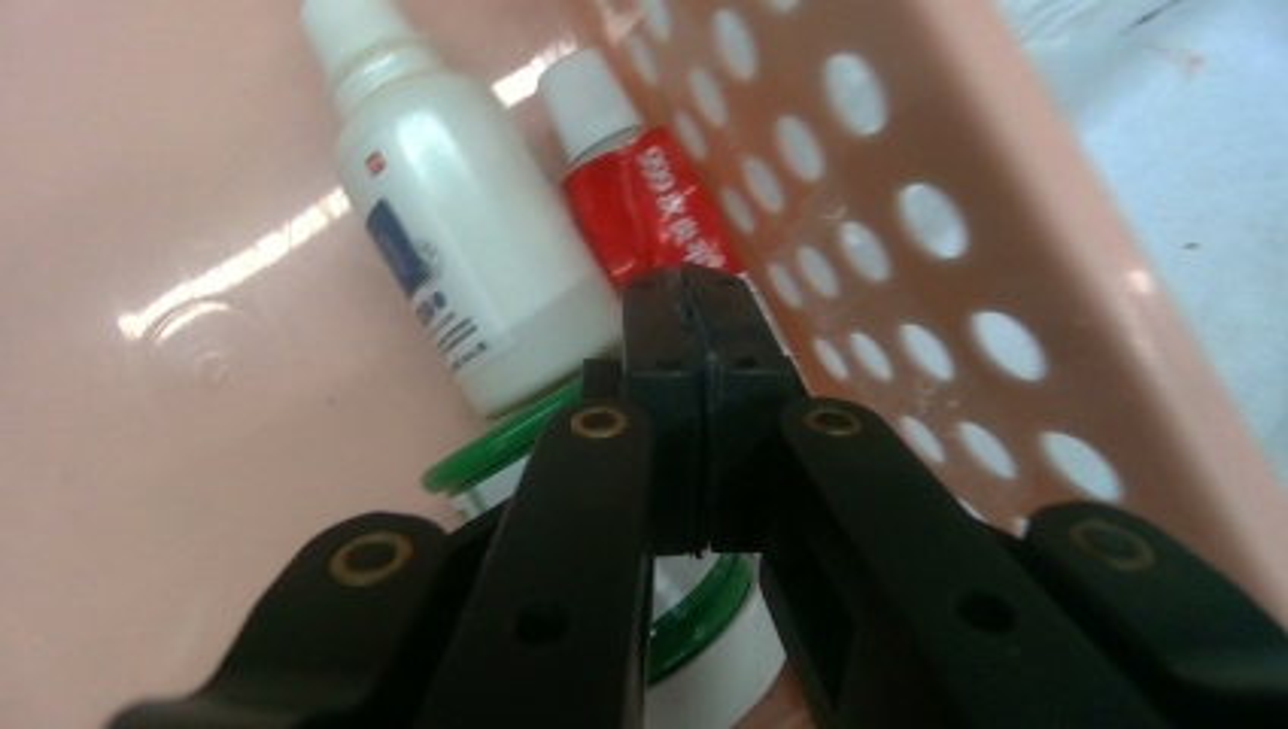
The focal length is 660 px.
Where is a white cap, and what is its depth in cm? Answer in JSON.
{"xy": [590, 104], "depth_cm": 11.3}
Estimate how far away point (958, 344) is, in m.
0.08
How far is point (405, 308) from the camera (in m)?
0.13
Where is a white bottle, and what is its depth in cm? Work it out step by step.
Pixel: (441, 229)
Endpoints: (369, 230), (519, 139)
Span in the image = √((519 - 369)² + (230 - 139)²) = 175 px
Actual span ≈ 2.8 cm
Depth = focal length · actual span / span in the image = 660 · 2.8 / 175 = 10.6 cm
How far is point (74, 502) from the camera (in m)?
0.12
